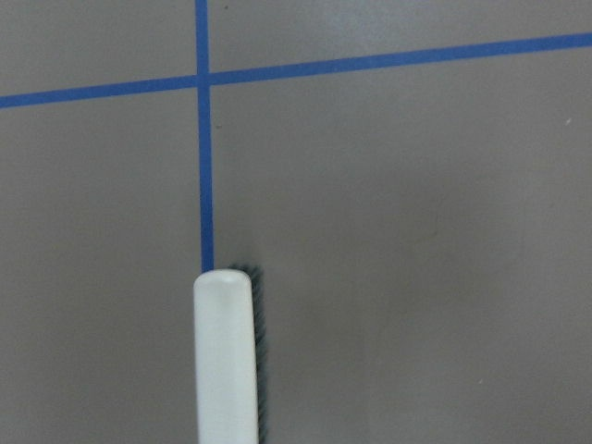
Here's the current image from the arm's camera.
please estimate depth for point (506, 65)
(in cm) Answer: roughly 31.1 centimeters
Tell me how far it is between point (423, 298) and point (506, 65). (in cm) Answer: roughly 18.0 centimeters
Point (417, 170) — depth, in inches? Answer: roughly 12.4 inches
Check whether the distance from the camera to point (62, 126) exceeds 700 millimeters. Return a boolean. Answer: false
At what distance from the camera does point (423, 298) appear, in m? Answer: roughly 0.312 meters
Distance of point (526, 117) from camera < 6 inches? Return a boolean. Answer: false
